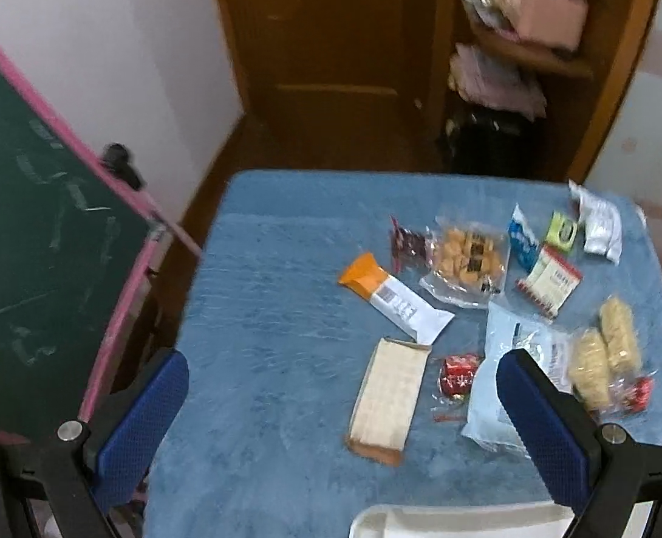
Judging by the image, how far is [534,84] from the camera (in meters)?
0.957

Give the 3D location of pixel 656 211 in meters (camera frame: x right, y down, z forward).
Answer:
(1.040, -0.165, 0.843)

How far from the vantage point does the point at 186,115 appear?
3.919 feet

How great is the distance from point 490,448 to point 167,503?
34.0 cm

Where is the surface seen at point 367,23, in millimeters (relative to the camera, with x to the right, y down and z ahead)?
(135, -918, 1180)

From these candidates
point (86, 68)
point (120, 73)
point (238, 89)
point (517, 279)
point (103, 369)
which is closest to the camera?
point (517, 279)

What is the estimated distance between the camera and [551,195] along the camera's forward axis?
485 mm

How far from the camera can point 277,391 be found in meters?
0.376

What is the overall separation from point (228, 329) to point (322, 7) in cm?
127.7

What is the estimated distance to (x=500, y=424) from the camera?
306 millimetres

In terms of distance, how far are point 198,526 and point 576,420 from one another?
38.1cm

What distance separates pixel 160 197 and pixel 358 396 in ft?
3.451

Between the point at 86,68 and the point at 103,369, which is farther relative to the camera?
the point at 86,68

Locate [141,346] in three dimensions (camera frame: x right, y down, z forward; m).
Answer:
(-0.617, 0.260, 1.089)

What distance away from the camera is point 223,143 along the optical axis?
4.956 ft

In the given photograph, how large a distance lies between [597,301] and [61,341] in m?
0.790

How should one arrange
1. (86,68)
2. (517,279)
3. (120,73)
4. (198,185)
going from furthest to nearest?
(198,185) → (120,73) → (86,68) → (517,279)

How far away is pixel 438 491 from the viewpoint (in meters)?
0.308

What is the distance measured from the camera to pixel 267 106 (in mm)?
1602

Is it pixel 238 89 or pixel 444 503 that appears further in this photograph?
pixel 238 89

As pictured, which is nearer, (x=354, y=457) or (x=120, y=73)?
(x=354, y=457)

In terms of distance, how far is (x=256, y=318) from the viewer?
0.422 meters

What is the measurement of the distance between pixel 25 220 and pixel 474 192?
0.682 meters
